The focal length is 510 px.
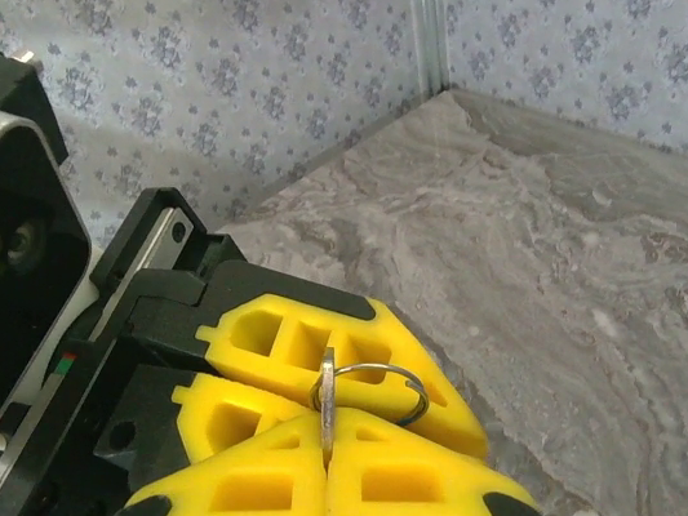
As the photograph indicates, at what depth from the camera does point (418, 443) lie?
7.8 centimetres

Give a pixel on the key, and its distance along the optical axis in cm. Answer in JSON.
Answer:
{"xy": [324, 390], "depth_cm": 8.5}

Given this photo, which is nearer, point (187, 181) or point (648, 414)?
point (648, 414)

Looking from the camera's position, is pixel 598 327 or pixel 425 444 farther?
pixel 598 327

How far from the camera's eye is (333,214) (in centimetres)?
65.9

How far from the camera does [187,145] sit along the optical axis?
2.187 feet

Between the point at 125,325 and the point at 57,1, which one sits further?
the point at 57,1

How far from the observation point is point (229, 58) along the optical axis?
646 mm

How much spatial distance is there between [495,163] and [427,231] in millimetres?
154

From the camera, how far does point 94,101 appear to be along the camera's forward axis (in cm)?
56.9

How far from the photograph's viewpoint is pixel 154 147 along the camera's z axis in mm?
639

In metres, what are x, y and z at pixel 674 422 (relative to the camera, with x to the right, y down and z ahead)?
(0.250, 0.125, 0.394)

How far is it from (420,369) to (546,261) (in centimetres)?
46.5

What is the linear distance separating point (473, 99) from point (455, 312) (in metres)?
0.432

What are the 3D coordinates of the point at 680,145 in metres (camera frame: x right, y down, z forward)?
(0.409, -0.138, 0.625)

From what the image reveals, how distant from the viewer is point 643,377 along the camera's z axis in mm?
423

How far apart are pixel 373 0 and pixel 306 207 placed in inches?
13.17

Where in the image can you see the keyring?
[369, 368]

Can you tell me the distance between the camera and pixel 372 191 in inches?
26.67
